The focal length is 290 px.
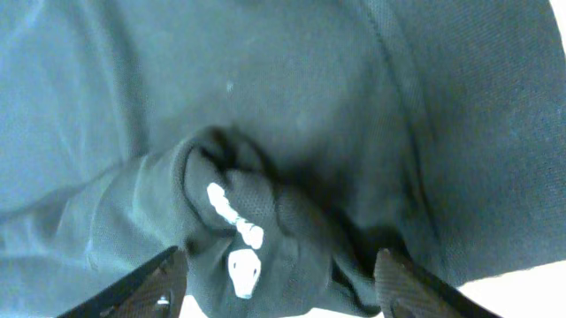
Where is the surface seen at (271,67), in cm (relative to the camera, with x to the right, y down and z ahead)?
(-0.5, -4.4, 13.9)

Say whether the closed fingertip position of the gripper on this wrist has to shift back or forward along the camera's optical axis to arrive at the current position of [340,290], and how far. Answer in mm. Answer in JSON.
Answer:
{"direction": "forward", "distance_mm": 26}

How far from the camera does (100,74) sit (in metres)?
0.176

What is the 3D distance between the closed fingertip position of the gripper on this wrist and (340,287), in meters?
0.041

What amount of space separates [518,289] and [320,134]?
109 millimetres

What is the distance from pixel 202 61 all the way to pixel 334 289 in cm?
12.9

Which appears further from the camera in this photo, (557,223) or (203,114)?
(203,114)

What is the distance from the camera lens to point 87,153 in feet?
0.607

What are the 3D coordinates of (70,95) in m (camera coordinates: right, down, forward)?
(-0.140, -0.041, 0.189)

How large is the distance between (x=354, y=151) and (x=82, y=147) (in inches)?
6.80

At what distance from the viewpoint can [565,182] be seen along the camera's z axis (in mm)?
103

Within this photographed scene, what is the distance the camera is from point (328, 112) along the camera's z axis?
0.129m

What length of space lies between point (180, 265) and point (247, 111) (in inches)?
3.12

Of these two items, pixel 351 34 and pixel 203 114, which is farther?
pixel 203 114

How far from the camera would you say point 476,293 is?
0.129 m

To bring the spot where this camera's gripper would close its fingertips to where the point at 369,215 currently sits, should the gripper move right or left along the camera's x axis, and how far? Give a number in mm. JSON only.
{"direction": "right", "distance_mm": 39}

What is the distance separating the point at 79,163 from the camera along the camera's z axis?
18.9 centimetres

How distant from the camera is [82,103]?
18.5cm

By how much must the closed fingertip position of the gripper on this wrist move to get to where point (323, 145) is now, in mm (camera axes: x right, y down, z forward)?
(20, -41, 36)

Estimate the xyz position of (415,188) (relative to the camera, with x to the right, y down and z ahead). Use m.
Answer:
(0.058, 0.013, 0.123)

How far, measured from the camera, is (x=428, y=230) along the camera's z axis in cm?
12.1

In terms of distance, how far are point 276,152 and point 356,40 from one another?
6.1cm

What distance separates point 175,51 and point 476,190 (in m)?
0.161

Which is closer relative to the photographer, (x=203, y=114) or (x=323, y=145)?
(x=323, y=145)

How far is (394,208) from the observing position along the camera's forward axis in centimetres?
12.4
